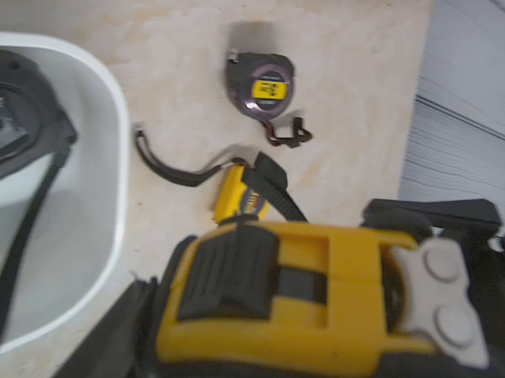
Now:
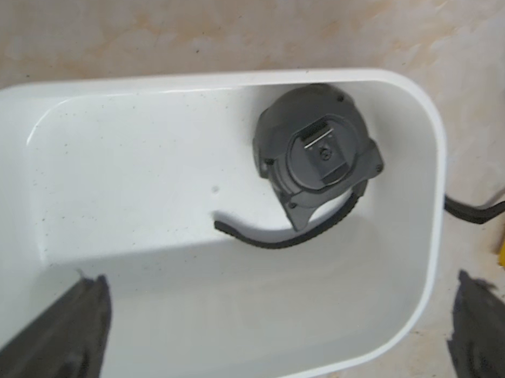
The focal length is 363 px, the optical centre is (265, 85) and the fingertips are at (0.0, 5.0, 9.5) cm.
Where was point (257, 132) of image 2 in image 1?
out of view
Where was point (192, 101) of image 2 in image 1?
out of view
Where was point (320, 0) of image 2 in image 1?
out of view
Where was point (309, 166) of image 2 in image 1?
out of view
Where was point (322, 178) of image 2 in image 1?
out of view
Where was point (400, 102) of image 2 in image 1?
[85, 71]
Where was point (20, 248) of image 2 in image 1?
out of view
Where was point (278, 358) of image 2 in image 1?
out of view
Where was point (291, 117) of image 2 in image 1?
out of view
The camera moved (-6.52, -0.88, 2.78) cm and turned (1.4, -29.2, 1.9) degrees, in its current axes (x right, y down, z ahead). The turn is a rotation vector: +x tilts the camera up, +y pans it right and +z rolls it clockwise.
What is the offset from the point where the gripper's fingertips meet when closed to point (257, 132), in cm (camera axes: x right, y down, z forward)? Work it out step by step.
Match in image 1: out of view, so can't triangulate
Depth ≈ 21.6 cm
Right of the camera ≈ -0.5 cm
Down from the camera ≈ 2.6 cm
Offset = (right, down, depth) - fingertips = (-0.5, 2.6, 21.6) - (0.0, 5.0, 9.5) = (-0.5, -2.4, 12.1) cm
Between the fingers? no
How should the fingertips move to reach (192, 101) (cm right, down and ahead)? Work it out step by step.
Match in image 1: out of view, so can't triangulate
Depth ≈ 22.2 cm
Right of the camera = (x - centre x) · depth / focal length = (192 - 265) · 22.2 / 363 = -4.5 cm
Down from the camera = (y - centre y) · depth / focal length = (101 - 85) · 22.2 / 363 = 1.0 cm
Offset = (right, down, depth) - fingertips = (-4.5, 1.0, 22.2) - (0.0, 5.0, 9.5) = (-4.5, -4.0, 12.7) cm
Between the fingers? no
